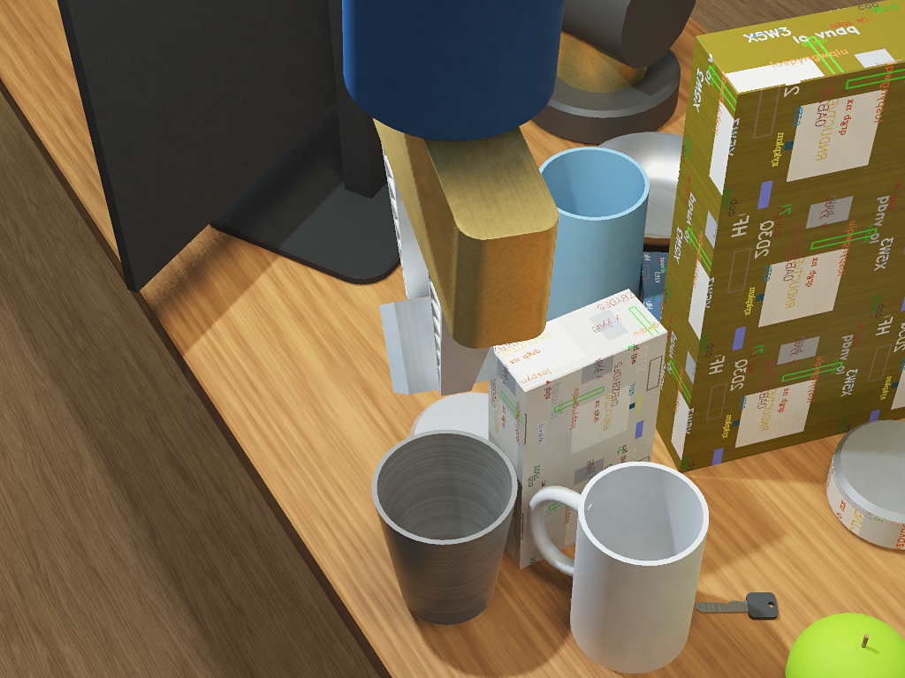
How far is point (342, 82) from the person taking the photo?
1085mm

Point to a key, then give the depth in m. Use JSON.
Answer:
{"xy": [748, 606], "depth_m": 0.893}

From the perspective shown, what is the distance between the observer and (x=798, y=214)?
824 mm

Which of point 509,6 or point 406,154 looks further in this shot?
point 406,154

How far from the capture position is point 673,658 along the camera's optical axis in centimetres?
87.0

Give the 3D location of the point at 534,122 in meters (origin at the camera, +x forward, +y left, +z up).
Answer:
(1.229, -0.069, 0.183)

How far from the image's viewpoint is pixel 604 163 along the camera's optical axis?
40.78 inches

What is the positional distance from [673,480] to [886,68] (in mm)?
254

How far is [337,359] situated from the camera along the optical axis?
104.7cm

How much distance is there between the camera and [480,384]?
1028 millimetres

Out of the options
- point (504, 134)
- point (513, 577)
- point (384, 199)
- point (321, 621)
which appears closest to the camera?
point (504, 134)

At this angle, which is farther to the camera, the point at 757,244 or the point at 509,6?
the point at 757,244

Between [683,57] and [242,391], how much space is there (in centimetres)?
52.9

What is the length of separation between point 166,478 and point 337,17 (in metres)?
1.256

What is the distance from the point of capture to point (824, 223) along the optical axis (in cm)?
83.6

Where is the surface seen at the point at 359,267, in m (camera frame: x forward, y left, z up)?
(1.100, 0.070, 0.054)

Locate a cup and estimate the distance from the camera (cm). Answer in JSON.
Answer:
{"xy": [445, 506], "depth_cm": 90.5}

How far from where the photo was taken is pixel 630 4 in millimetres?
1110

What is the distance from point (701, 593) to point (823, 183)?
266 mm
